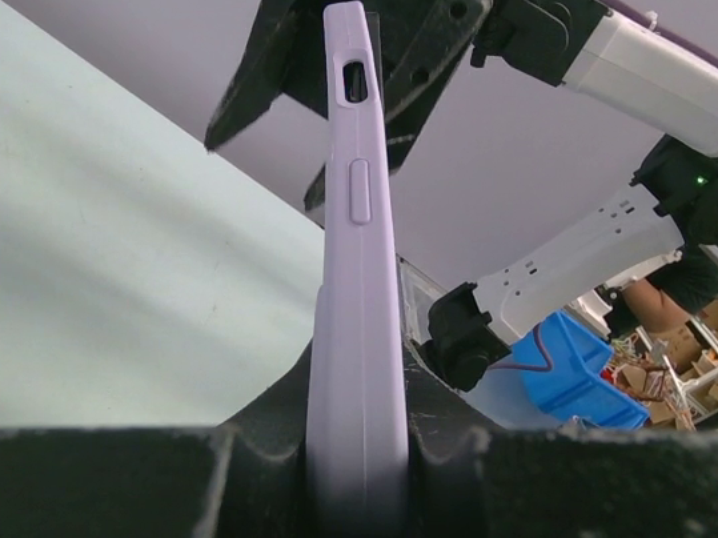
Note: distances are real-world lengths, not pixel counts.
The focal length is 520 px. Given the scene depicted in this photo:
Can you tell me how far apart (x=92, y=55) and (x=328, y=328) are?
0.748 meters

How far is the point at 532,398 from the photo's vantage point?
0.874 metres

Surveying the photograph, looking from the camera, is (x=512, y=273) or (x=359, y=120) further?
(x=512, y=273)

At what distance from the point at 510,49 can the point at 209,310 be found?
0.337 m

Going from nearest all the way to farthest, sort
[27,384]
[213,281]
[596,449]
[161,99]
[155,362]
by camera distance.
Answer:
1. [596,449]
2. [27,384]
3. [155,362]
4. [213,281]
5. [161,99]

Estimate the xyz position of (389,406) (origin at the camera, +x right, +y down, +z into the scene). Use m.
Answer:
(0.004, 0.019, 0.071)

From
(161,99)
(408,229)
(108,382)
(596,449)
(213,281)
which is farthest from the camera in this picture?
(408,229)

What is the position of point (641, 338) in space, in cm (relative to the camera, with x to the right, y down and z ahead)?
(214.9, 53.2, 389.5)

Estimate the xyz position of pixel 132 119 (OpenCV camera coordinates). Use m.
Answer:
(-0.267, -0.177, 0.614)

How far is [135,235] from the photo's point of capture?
1.597ft

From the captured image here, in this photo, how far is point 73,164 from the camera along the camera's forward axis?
49.2 centimetres

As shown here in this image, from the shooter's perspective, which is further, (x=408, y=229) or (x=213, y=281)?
(x=408, y=229)

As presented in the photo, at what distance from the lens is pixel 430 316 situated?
23.26 inches

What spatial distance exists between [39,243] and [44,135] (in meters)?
0.144

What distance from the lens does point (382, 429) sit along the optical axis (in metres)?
0.069

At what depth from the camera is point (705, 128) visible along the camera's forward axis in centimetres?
39.8

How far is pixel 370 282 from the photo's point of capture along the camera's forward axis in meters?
0.085

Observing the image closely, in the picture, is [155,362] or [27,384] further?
[155,362]

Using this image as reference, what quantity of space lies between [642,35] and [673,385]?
12.339 ft

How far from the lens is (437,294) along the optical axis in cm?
89.2

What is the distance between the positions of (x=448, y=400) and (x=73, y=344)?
357mm

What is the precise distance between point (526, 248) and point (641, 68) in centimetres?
53.8

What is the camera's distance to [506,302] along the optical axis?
0.523 meters
